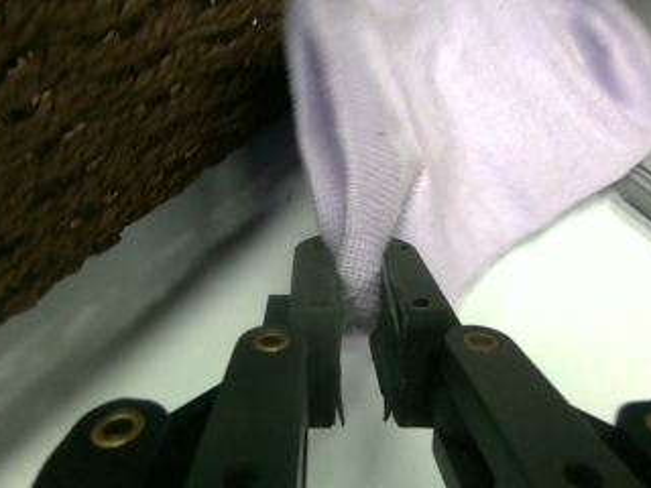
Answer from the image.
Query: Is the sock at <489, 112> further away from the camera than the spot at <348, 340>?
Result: yes
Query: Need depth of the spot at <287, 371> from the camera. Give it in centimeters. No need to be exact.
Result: 6 cm
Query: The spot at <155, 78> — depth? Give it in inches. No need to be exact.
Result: 4 in
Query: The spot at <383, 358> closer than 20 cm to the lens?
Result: yes
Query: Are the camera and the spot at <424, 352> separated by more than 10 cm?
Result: no
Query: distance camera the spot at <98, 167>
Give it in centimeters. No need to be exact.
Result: 11 cm
